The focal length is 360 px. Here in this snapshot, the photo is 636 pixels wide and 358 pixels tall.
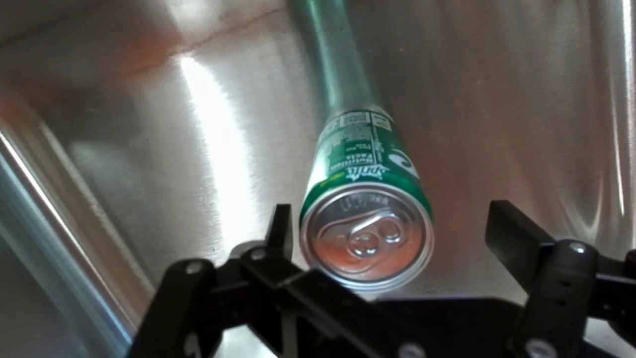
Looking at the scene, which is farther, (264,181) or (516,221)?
(264,181)

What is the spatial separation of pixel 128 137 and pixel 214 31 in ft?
0.29

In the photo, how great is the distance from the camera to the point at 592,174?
8.69 inches

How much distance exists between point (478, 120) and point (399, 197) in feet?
0.36

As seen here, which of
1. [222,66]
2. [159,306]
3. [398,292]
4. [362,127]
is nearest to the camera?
[159,306]

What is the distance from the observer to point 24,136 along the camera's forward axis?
21.4 cm

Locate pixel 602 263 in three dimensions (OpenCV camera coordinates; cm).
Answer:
(8.8, 2.6, 11.5)

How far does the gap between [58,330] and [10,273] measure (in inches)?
1.89

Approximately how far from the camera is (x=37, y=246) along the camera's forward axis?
22.2 centimetres

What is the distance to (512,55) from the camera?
0.655 feet

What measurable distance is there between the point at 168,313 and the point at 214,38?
166 mm

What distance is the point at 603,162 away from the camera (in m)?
0.22

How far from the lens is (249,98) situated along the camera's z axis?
22.0 centimetres

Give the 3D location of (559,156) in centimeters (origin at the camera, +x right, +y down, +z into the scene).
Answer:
(14.2, -1.4, 21.8)

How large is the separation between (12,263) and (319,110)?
0.668 feet

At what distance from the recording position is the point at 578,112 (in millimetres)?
208

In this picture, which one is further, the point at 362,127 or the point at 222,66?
the point at 222,66

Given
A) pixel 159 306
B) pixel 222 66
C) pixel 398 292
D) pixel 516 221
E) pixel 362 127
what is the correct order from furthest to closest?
pixel 398 292 > pixel 222 66 > pixel 362 127 > pixel 516 221 > pixel 159 306

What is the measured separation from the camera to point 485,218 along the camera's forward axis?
23.8 cm

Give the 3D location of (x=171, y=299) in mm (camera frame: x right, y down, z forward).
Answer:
(-39, 31, 95)

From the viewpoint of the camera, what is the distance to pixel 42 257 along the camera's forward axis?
0.22 m

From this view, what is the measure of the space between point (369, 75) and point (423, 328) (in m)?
0.16
